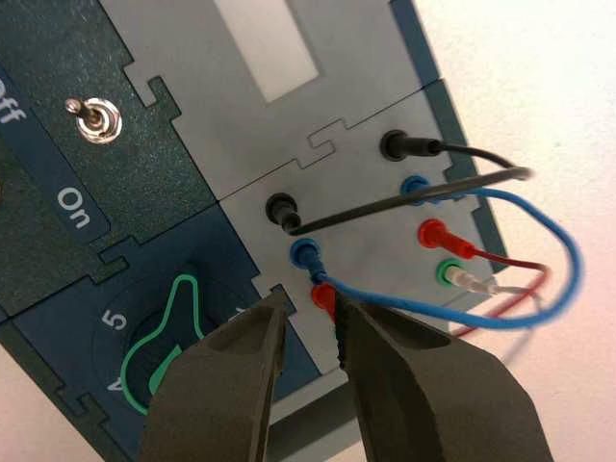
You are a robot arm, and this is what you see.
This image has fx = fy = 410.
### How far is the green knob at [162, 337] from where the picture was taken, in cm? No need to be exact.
around 15 centimetres

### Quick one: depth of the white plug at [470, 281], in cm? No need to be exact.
around 19 centimetres

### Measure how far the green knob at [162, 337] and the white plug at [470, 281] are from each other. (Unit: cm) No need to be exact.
around 13 centimetres

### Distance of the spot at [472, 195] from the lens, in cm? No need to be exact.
around 19 centimetres

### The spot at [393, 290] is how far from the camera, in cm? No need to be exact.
around 19 centimetres

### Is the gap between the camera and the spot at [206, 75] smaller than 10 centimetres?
no

